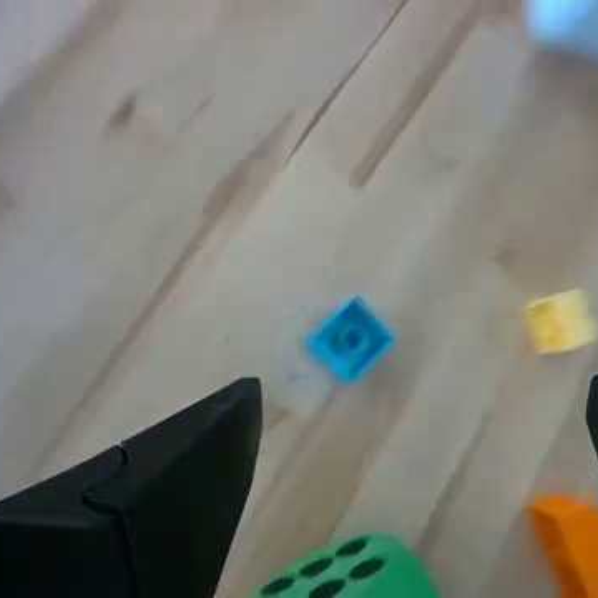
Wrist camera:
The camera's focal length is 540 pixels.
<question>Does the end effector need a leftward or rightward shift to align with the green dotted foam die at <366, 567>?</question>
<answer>From what I can see, left.</answer>
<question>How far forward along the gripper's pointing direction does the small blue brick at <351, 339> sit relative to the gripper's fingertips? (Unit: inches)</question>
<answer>The small blue brick at <351, 339> is 6.4 in ahead.</answer>
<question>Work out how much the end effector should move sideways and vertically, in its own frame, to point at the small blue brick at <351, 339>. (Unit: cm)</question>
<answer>To line the gripper up with the small blue brick at <351, 339> in its own frame, it should move 2.6 cm to the left and 5.8 cm down.</answer>
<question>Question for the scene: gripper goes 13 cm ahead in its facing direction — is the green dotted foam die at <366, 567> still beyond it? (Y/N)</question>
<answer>N.</answer>
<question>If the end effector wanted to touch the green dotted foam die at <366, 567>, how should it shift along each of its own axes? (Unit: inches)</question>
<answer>The fingertips will meet the green dotted foam die at <366, 567> after a gripper-frame move of 0.6 in to the left, 5.0 in down and 3.1 in forward.</answer>
